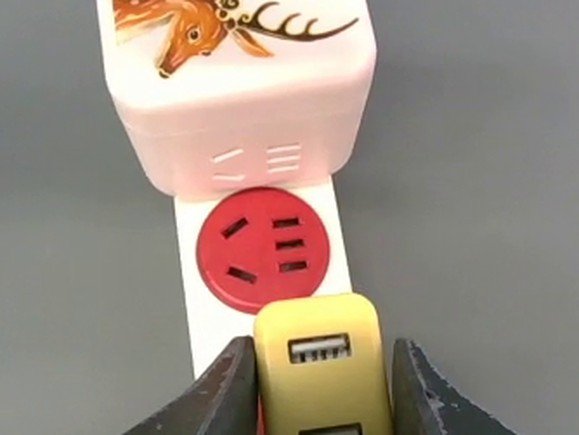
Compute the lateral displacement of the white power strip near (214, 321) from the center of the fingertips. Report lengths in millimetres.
36 millimetres to the left

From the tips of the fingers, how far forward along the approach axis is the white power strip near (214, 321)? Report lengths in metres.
0.038 metres

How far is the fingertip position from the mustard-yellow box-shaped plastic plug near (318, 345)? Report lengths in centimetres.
1.6 centimetres

